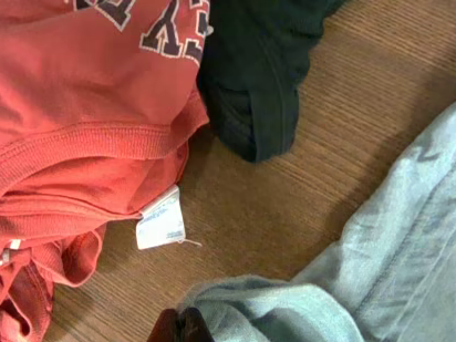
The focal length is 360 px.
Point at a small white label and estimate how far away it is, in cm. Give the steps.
Position in the image: (159, 226)
Endpoints: (141, 220), (182, 213)
Size in the image = √((182 - 141)² + (220 - 213)²) = 42 px
Real size ≈ 2.7 cm
Depth = focal length · real size / size in the image = 360 · 2.7 / 42 = 23.1 cm
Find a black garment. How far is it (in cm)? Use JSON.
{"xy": [268, 31], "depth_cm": 20.9}
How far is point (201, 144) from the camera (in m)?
0.240
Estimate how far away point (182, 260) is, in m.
0.234
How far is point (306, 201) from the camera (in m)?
0.227
